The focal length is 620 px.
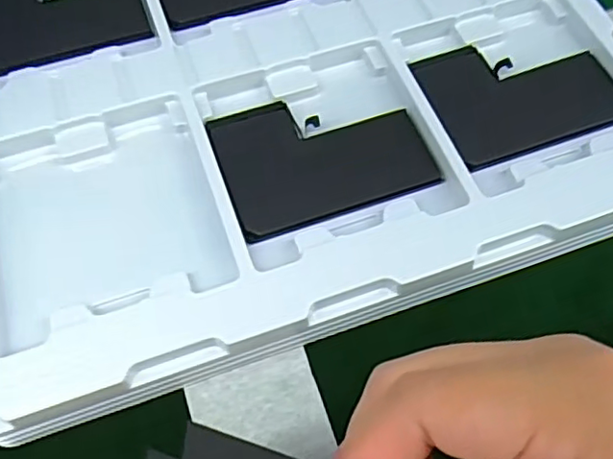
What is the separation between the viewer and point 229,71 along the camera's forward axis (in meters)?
0.298

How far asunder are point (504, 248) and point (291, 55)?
13.7 centimetres

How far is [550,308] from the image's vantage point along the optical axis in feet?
0.888

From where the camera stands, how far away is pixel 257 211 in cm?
26.8

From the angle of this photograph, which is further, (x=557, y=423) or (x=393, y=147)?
(x=393, y=147)

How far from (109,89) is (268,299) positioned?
13.2 centimetres

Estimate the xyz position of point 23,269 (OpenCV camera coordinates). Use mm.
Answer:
(-118, 17, 258)

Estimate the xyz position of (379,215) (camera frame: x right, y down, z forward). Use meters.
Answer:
(0.031, -0.006, 0.265)

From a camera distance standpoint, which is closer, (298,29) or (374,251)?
(374,251)

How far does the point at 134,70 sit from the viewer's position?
0.299 metres

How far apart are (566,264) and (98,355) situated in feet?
0.655

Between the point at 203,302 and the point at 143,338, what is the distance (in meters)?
0.026

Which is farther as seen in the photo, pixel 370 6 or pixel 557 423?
pixel 370 6

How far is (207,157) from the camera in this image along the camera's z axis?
0.902ft

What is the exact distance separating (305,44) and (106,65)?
3.84 inches

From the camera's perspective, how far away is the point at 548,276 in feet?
0.894

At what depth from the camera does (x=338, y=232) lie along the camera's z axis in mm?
261

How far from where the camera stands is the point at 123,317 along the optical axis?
0.242m

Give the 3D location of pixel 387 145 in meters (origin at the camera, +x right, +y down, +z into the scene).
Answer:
(0.037, -0.039, 0.286)

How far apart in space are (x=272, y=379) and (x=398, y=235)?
7.8cm

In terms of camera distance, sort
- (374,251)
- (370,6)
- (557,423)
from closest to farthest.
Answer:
(557,423) < (374,251) < (370,6)

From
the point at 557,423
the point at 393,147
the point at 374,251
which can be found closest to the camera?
the point at 557,423

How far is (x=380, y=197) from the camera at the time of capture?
10.77 inches
